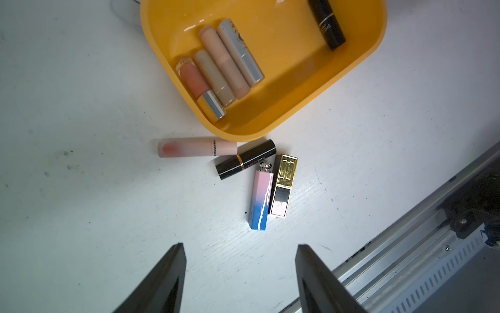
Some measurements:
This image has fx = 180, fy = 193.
Q1. Question for the scene: gripper goes 80 millimeters ahead in its facing direction — is the storage box near (359, 56) still beyond it? (yes/no)
A1. yes

Q2. Question for the scene: gripper goes 70 millimeters ahead in its facing direction — is the pale pink tube near (197, 147) still beyond it? (yes/no)
A2. yes

Q3. Relative to the claw's center line in the wrist camera, how far up or down is the storage box near (359, 56)? I need it in millimeters.
A3. up 90

